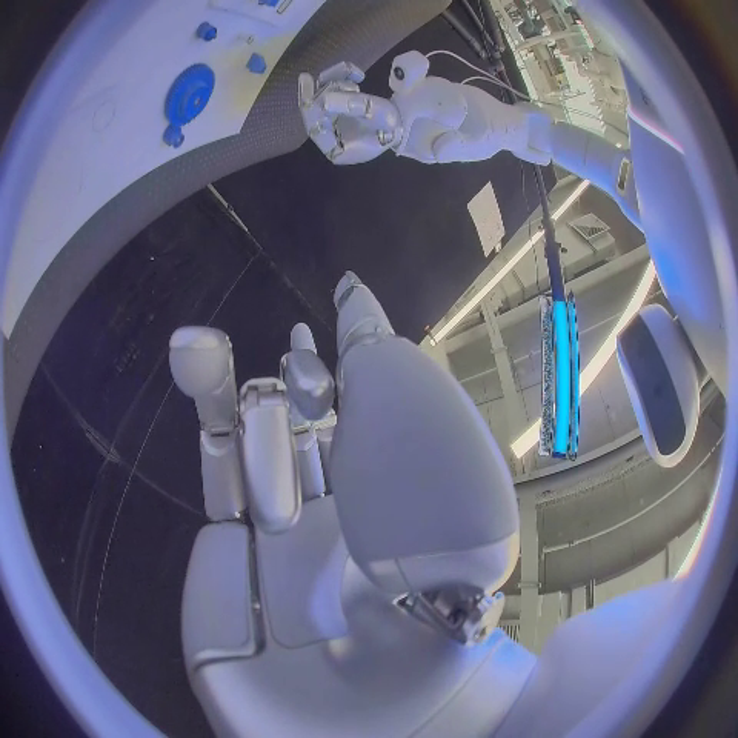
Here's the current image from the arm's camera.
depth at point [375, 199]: 83.9cm
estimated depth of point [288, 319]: 89.0cm
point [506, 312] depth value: 282.7cm
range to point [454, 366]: 309.5cm
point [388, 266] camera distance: 102.0cm
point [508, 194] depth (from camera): 89.6cm
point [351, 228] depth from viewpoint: 88.6cm
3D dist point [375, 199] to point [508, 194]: 84.1cm
